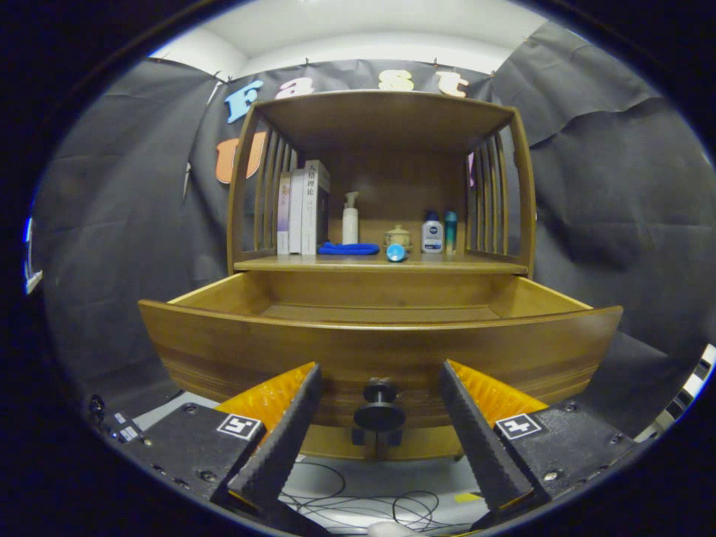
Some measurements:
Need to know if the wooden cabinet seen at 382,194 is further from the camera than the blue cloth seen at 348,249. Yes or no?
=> yes
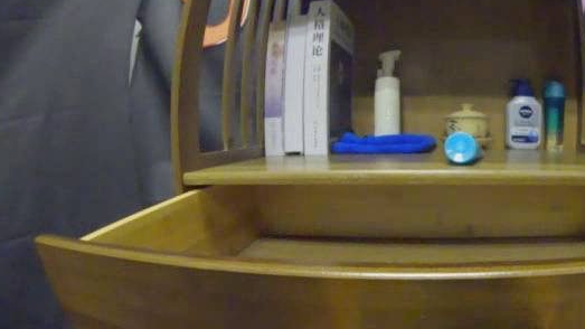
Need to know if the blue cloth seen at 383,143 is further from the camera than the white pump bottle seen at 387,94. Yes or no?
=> no
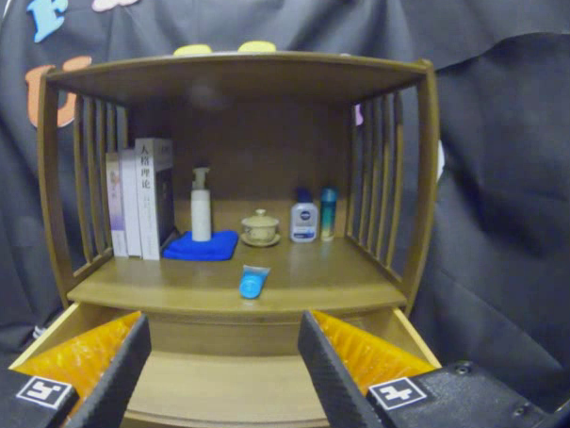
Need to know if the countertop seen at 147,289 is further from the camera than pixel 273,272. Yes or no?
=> no
